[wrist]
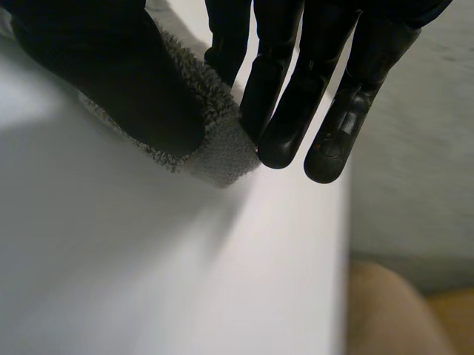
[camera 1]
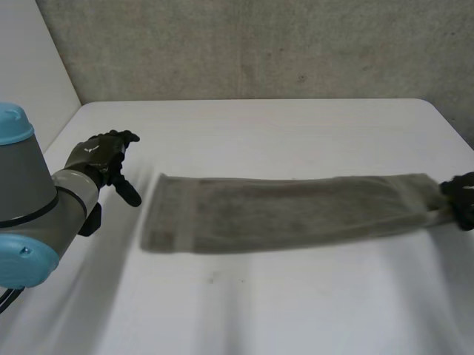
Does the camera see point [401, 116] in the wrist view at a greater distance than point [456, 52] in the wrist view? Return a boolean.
True

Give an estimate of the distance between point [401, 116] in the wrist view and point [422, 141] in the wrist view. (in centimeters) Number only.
7.2

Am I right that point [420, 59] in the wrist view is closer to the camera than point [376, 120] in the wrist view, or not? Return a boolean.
True

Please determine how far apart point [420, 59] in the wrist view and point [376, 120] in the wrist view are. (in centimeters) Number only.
13.6

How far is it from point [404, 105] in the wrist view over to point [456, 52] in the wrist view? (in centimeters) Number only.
11.8

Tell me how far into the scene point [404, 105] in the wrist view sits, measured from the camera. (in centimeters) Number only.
58.7

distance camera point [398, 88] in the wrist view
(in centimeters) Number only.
57.7

